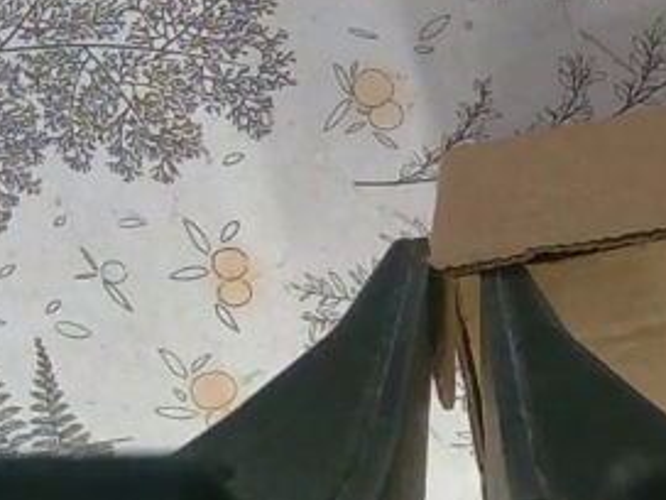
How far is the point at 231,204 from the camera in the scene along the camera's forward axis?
0.922ft

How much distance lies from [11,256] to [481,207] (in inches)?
6.12

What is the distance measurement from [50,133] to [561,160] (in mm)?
146

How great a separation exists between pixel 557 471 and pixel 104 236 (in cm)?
22.9

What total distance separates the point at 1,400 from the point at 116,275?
5.1cm

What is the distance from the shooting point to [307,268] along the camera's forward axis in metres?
0.28

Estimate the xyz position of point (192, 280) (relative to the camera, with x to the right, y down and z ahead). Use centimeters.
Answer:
(-3.6, 0.7, 29.0)

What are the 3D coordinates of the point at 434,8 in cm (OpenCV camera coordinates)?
(2.5, -6.0, 25.6)

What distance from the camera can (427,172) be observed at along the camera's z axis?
10.62 inches

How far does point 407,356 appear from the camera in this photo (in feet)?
0.37

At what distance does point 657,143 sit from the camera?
0.630 ft

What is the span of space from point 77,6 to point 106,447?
0.399 ft

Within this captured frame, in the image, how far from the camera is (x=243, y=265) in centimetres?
28.6

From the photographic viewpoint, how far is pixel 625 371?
0.18m

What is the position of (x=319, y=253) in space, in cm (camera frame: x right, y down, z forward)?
(-0.3, 0.0, 28.1)

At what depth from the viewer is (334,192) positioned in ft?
0.90

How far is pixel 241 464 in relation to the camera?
0.08m
